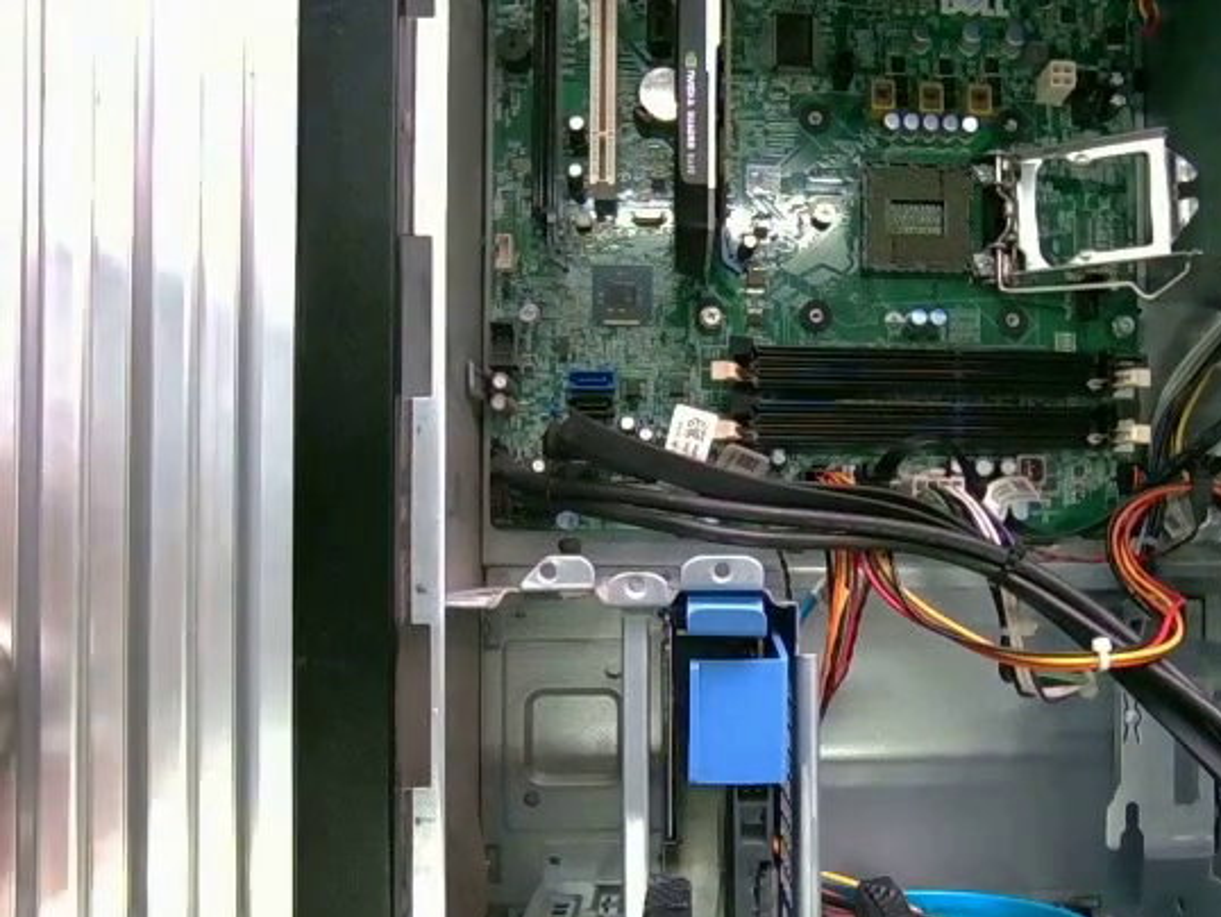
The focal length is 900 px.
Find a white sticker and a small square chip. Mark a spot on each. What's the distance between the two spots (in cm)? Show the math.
White sticker: pixel (693, 430), depth ≈ 26.1 cm
Small square chip: pixel (618, 284), depth ≈ 33.0 cm
Difference in the image plane ≈ 7.0 cm
Depth difference = 33.0 - 26.1 = 6.9 cm
Straight-line distance = √(difference in the image plane² + depth difference²) = √(7.0² + 6.9²) = 9.8 cm
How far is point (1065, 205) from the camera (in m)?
0.339
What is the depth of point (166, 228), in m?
0.335
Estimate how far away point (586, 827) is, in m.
0.340
